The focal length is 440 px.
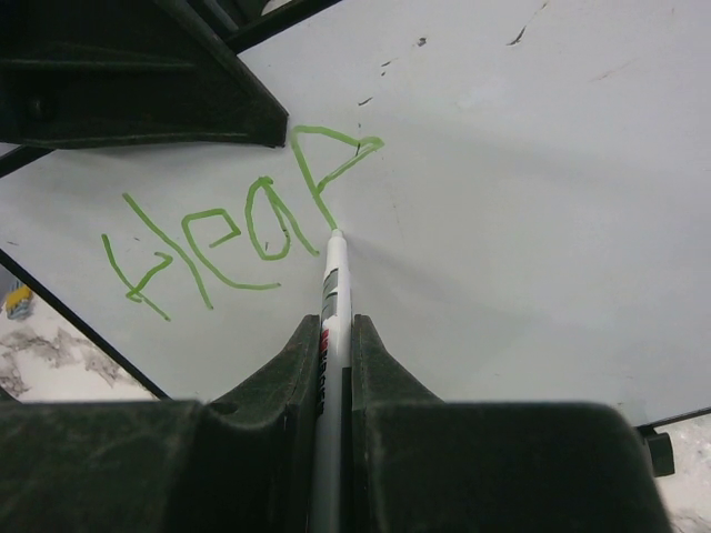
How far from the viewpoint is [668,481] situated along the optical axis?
0.929 feet

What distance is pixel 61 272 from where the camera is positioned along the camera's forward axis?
18.7 centimetres

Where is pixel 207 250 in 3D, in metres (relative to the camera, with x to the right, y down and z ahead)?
(-0.064, -0.008, 0.184)

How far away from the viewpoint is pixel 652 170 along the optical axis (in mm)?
169

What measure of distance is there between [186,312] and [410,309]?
0.347ft

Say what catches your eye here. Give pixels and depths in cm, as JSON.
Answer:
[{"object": "white marker pen", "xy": [333, 279], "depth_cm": 15.3}]

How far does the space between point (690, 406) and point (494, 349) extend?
0.151 meters

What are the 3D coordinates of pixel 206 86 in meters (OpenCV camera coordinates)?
(-0.048, -0.057, 0.136)

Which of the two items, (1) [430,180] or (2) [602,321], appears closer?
(1) [430,180]

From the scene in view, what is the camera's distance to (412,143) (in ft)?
0.523

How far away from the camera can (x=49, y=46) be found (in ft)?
0.390

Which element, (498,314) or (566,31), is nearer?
(566,31)

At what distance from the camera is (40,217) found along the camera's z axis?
171mm

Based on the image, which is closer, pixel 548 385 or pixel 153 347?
pixel 153 347

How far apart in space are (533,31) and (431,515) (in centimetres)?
15.1

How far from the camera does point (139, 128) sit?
0.455 feet

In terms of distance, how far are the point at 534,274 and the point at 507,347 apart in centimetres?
4.7

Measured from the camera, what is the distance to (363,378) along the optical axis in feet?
0.306
